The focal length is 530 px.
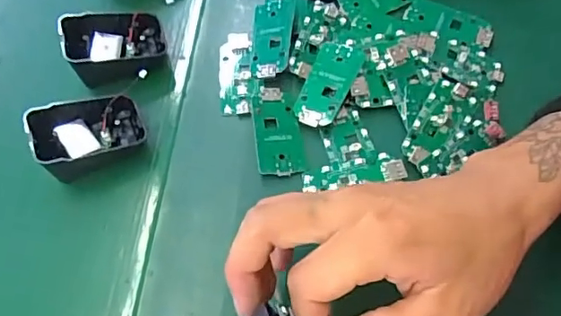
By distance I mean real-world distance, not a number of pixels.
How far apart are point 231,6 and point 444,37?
0.161m

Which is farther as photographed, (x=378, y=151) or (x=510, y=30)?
(x=510, y=30)

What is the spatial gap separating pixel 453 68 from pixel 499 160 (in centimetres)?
11.3

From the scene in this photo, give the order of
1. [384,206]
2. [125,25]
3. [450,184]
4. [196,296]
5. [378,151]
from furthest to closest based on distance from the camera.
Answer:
1. [125,25]
2. [378,151]
3. [196,296]
4. [450,184]
5. [384,206]

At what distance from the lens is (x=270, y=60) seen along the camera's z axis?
37.0cm

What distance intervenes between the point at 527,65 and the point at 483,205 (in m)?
0.181

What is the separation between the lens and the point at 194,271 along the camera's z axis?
314 mm

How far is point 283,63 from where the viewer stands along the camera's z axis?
36.6cm

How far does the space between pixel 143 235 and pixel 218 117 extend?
0.093m

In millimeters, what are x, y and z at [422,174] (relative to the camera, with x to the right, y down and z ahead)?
(90, 11, 335)

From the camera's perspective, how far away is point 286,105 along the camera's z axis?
36.0 cm

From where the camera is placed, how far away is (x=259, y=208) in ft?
0.790

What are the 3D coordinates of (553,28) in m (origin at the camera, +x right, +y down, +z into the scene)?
(0.203, -0.096, 0.394)

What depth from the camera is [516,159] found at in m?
0.272

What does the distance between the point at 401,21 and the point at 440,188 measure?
0.186 m

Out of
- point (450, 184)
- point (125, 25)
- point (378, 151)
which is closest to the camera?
point (450, 184)

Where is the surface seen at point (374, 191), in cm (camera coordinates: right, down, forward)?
(4.2, 1.5, 23.9)

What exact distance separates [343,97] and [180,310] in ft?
0.566

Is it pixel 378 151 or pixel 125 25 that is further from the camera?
pixel 125 25

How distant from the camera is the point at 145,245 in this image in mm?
337

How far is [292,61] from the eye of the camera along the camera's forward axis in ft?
1.212

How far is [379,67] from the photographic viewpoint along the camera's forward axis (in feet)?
1.196

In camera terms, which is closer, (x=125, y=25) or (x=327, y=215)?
(x=327, y=215)
